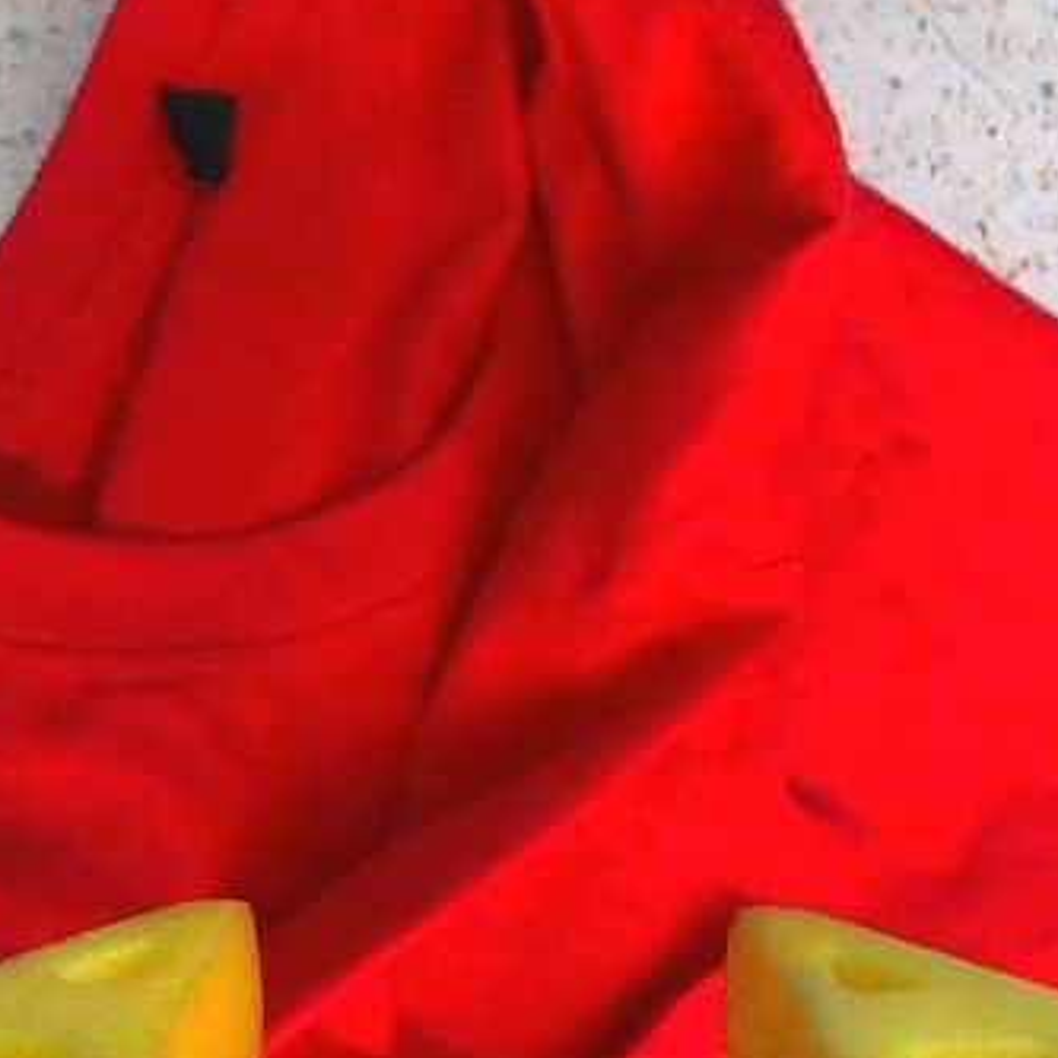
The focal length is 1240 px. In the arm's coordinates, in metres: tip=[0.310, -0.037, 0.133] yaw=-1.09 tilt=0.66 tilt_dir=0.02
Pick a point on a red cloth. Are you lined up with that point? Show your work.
Red cloth: pixel (497, 538)
Where the gripper would land if lowered straight down: (266, 805)
Error right in the image: about 0.040 m
Error up in the image: about 0.044 m
Image right, in the arm's axes = (cos(yaw), sin(yaw)) = (cos(-1.09), sin(-1.09)) = (0.462, -0.887)
Image up, in the arm's axes = (-sin(yaw), cos(yaw)) = (0.887, 0.462)
Move = error right * image right + error up * image up = 0.040 * (0.462, -0.887) + 0.044 * (0.887, 0.462) = (0.058, -0.015) m
New position = tip + move = (0.310, -0.037) + (0.058, -0.015) = (0.368, -0.052) m
Distance to move = sqrt(0.058^2 + (-0.015)^2) = 0.060 m
Lined up (within 0.02 m)? 0.060 >= 0.02, so no
